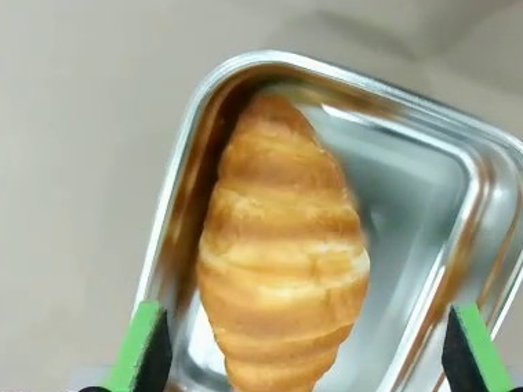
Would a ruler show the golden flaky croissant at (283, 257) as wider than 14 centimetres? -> no
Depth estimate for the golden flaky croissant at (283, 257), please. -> 18.1 centimetres
